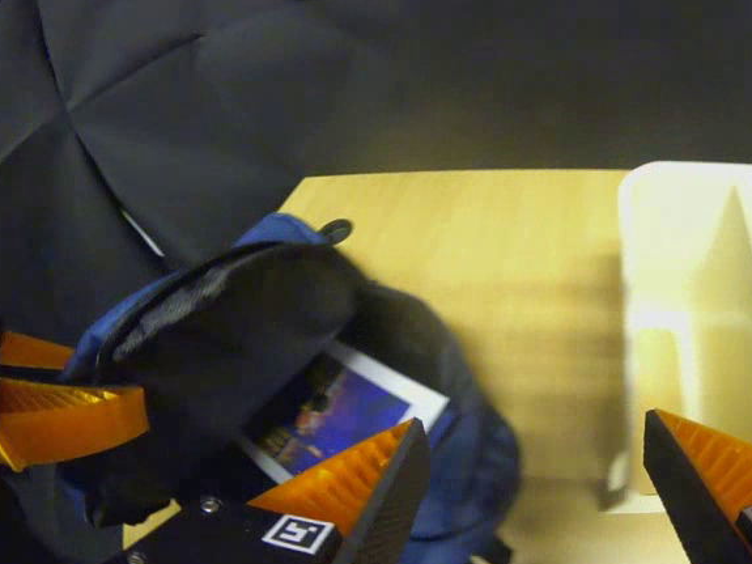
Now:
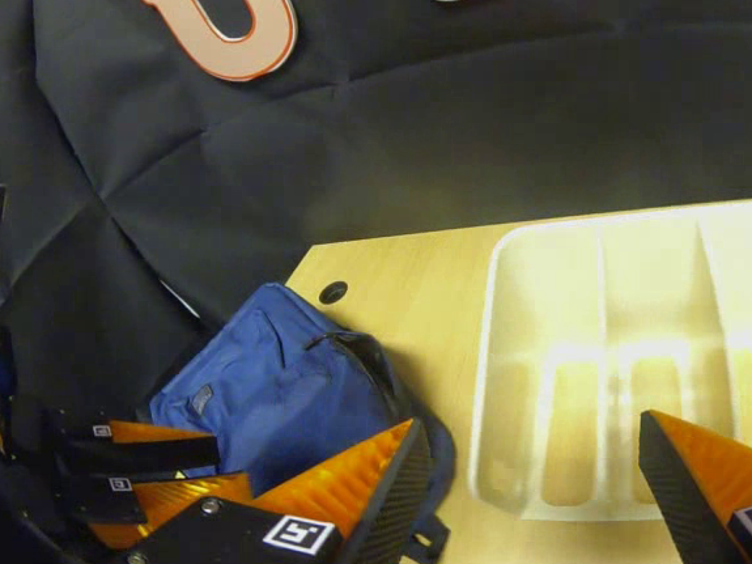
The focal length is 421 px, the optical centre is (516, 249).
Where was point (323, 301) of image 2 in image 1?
[324, 239]
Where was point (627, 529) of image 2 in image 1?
hidden
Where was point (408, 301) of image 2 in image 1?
[432, 247]
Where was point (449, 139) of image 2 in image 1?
[514, 65]
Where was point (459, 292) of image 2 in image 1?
[491, 242]
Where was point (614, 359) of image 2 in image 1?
[689, 322]
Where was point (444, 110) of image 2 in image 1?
[520, 31]
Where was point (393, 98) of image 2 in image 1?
[461, 9]
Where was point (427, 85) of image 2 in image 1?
[509, 0]
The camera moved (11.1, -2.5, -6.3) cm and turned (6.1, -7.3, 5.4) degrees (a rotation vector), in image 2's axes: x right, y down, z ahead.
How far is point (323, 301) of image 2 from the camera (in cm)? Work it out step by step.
In image 1: (324, 239)
Lens distortion: too large to triangulate
Estimated depth ≈ 57.8 cm
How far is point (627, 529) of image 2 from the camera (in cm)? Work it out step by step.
In image 1: hidden, so can't triangulate
Estimated depth ≈ 26.4 cm
